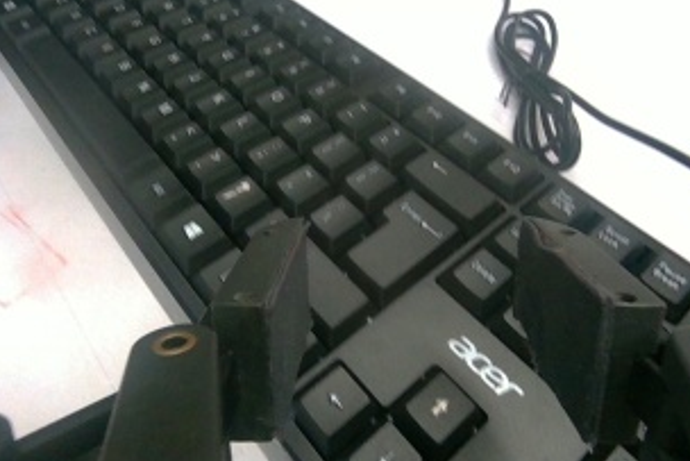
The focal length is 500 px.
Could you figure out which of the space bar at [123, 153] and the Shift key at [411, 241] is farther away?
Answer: the space bar
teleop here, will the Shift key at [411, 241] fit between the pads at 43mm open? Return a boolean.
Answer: true
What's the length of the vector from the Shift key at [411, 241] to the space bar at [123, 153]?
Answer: roughly 112mm
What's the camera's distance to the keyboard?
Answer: roughly 188mm
